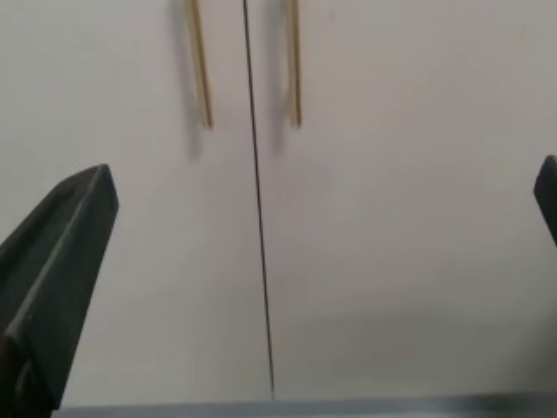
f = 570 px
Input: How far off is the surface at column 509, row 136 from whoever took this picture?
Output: I'd estimate 55.9 cm.
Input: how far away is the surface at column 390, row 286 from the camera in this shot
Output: Its depth is about 68.3 cm.
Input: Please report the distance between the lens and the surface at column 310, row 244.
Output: 64.2 cm or so.
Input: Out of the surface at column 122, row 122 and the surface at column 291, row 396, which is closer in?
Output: Going with the surface at column 122, row 122.
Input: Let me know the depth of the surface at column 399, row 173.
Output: Depth: 58.4 cm.
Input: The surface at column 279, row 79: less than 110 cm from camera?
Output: Yes.
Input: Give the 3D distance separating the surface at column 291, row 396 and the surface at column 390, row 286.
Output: approx 24.7 cm
